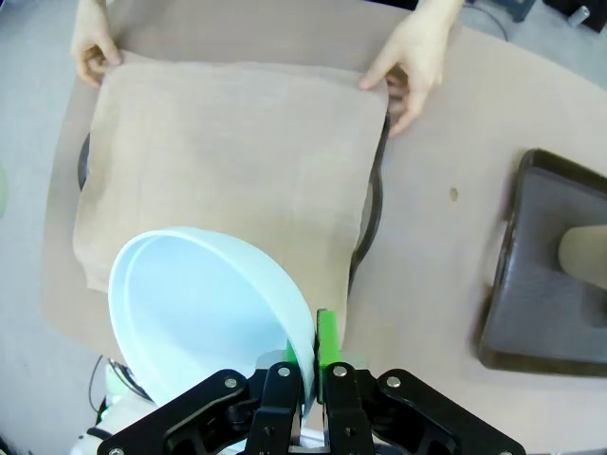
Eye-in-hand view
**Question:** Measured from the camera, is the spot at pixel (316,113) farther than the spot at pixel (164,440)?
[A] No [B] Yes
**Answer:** B

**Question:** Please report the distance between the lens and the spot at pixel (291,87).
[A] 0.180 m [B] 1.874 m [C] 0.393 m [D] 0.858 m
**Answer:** C

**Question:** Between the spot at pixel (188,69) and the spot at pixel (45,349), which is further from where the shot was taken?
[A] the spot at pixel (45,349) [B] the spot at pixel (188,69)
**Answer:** A

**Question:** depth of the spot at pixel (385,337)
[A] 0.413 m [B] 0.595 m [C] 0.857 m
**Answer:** A

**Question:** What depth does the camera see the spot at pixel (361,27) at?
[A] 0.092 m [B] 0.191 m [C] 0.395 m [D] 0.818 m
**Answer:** C

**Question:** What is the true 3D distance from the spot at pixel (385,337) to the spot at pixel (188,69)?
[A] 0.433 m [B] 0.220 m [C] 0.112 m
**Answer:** A

